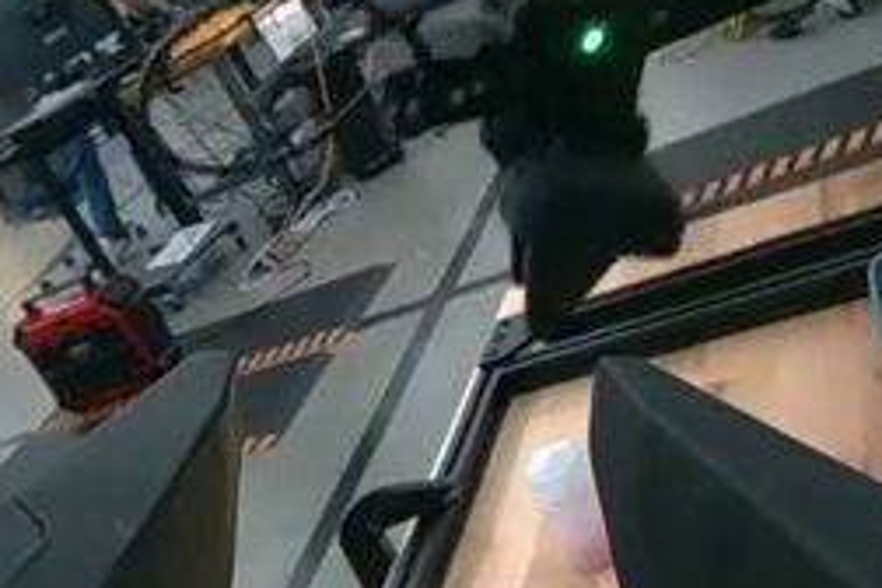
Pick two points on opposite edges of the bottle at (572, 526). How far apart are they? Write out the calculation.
Real size ~ 6.9 cm
Edge pixels: (552, 446), (584, 572)
Apparent size = sqrt((584 - 552)**2 + (572 - 446)**2) = 130 px
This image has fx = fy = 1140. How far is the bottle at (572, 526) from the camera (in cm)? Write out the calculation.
Depth = focal length * real size / apparent size = 1140 * 6.9 / 130 = 60.5 cm
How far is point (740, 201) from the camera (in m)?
0.877
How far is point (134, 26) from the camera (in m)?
4.854
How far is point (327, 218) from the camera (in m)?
4.741
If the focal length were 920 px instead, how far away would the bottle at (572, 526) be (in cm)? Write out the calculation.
Depth = focal length * real size / apparent size = 920 * 6.9 / 130 = 48.8 cm
